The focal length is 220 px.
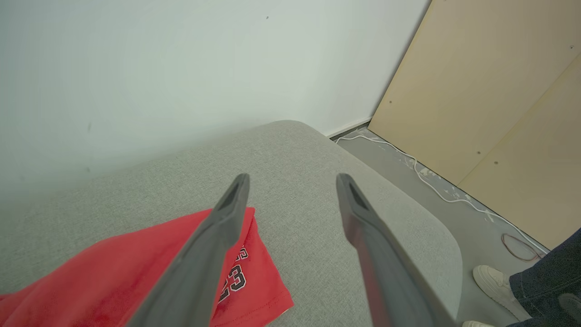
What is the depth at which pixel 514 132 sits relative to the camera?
1.006m

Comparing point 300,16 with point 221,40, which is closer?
point 221,40

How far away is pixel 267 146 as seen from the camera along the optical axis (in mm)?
468

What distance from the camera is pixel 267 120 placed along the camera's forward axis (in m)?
0.718

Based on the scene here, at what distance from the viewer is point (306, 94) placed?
2.589 feet

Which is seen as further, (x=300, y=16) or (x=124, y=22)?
(x=300, y=16)

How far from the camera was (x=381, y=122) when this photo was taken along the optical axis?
1402mm

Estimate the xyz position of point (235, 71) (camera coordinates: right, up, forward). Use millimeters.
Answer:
(-128, 207, 531)

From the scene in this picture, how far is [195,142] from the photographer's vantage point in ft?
1.855

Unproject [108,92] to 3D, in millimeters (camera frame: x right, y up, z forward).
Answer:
(-311, 112, 374)

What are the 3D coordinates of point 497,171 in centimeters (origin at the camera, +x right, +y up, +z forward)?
(108.9, -7.7, 112.1)

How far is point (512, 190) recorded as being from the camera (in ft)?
3.639

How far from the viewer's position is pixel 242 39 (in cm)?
49.7

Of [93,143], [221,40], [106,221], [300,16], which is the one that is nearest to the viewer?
[106,221]

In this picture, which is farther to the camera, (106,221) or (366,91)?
(366,91)

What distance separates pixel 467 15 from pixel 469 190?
0.914m

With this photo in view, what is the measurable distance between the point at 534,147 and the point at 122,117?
157.3 centimetres

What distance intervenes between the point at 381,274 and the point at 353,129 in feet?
4.566

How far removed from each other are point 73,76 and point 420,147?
1.487m

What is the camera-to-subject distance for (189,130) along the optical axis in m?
0.534

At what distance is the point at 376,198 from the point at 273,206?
21.0 cm

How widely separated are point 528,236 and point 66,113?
189.3cm

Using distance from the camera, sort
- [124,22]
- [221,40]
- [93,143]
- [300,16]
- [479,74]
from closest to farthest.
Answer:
[124,22] < [93,143] < [221,40] < [300,16] < [479,74]
